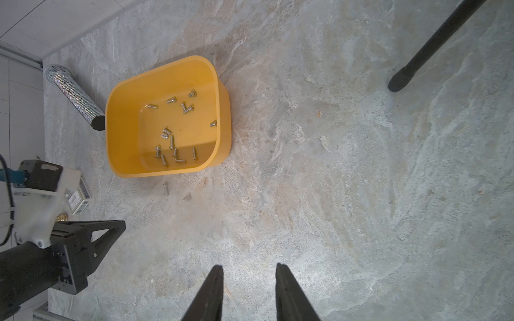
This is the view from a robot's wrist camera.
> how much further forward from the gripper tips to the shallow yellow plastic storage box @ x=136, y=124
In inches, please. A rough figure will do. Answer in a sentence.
In the gripper's forward direction, the gap from the tips to the shallow yellow plastic storage box @ x=136, y=124 measures 13 inches.
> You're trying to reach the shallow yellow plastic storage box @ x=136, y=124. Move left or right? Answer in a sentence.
Relative to the end effector, the shallow yellow plastic storage box @ x=136, y=124 falls on the left.
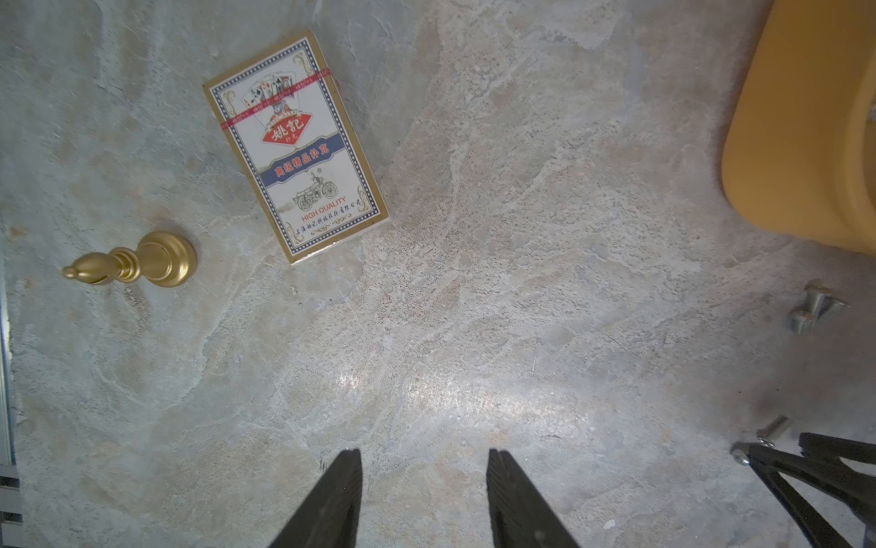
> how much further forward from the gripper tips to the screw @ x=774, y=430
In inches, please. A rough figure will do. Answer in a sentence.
In the gripper's forward direction, the gap from the tips to the screw @ x=774, y=430 measures 3 inches.
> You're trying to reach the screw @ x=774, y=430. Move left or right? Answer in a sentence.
Relative to the end effector, the screw @ x=774, y=430 falls on the right.
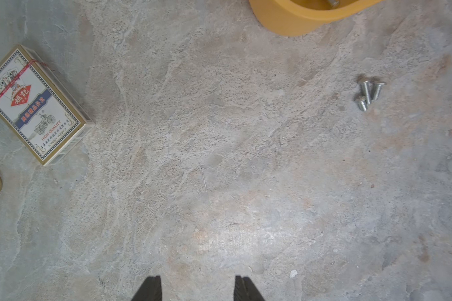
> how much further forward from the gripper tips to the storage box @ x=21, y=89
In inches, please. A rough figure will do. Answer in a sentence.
In the gripper's forward direction, the gap from the tips to the storage box @ x=21, y=89 measures 6 inches.
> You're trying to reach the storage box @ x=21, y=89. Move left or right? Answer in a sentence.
Relative to the end effector, the storage box @ x=21, y=89 falls on the left.
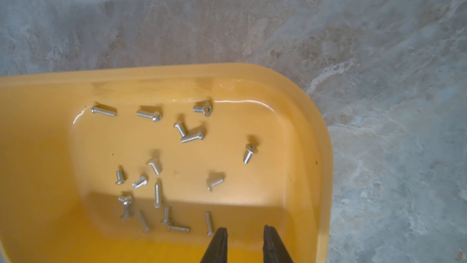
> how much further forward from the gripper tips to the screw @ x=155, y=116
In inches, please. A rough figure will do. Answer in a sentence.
In the gripper's forward direction, the gap from the tips to the screw @ x=155, y=116 measures 3 inches.
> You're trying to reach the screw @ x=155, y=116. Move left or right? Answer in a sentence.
Relative to the end effector, the screw @ x=155, y=116 falls on the left.
